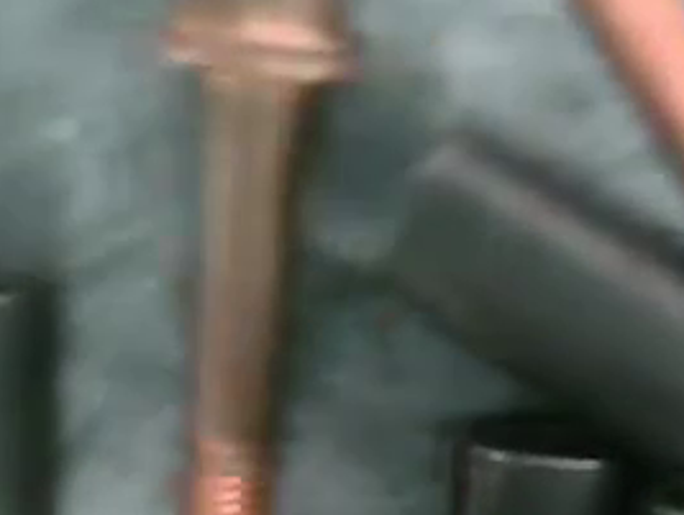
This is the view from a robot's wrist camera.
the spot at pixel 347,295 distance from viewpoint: 12.3 centimeters.
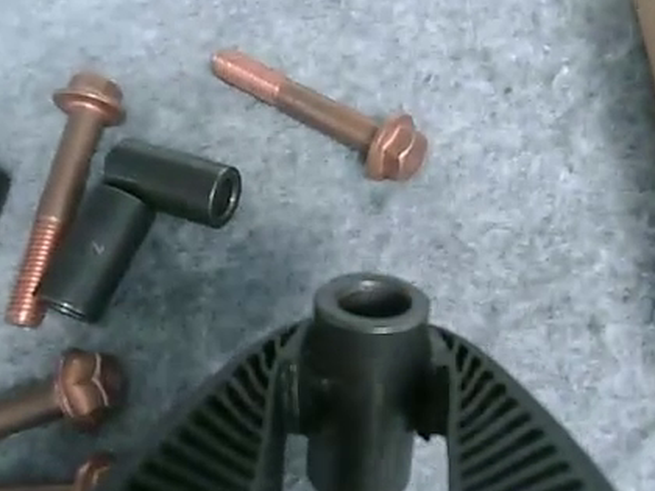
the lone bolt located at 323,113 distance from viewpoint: 20.2 centimeters.
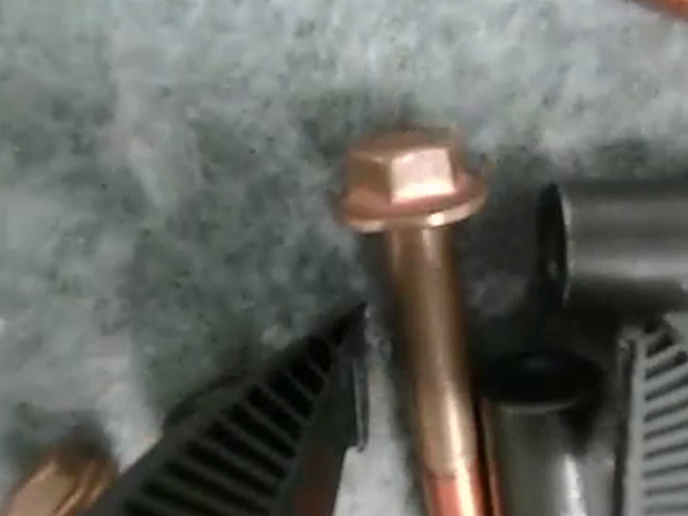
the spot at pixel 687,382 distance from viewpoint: 9.9 centimeters.
